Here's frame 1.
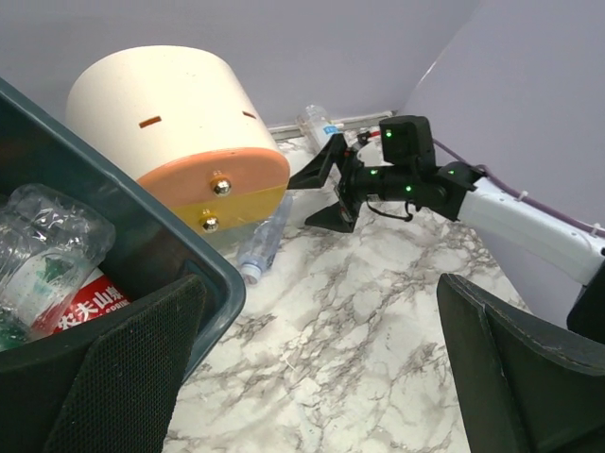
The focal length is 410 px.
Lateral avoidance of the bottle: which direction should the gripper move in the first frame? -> right
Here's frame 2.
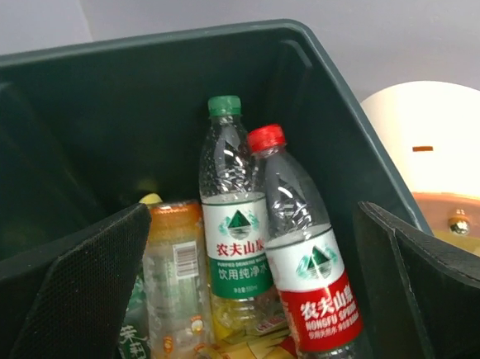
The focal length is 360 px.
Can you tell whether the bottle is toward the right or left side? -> right
